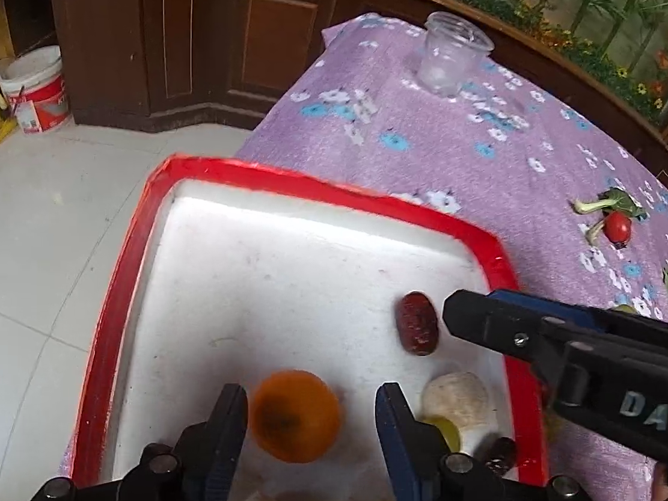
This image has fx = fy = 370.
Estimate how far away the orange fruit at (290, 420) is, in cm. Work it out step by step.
Physical size ≈ 3.4 cm
Endpoints: (266, 451), (322, 381)
Apparent size = sqrt((322 - 266)^2 + (451 - 381)^2) = 90 px
Distance = focal length * physical size / apparent size = 370 * 3.4 / 90 = 14.0 cm
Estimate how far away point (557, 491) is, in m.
0.061
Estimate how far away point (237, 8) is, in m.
0.958
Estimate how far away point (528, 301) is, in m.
0.142
